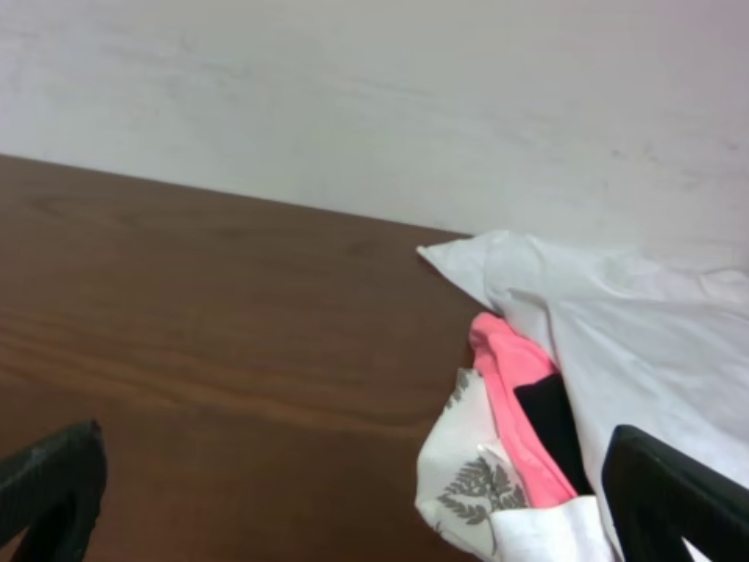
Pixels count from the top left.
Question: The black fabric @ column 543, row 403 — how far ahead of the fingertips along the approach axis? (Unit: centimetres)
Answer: The approach-axis offset between the TCP and the black fabric @ column 543, row 403 is 19.2 centimetres.

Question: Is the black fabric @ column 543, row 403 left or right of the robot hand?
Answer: To grasp the black fabric @ column 543, row 403, the jaws have to slide right.

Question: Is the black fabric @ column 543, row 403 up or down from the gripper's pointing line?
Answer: To aim directly at the black fabric @ column 543, row 403, the end effector must shift, in its own frame, down.

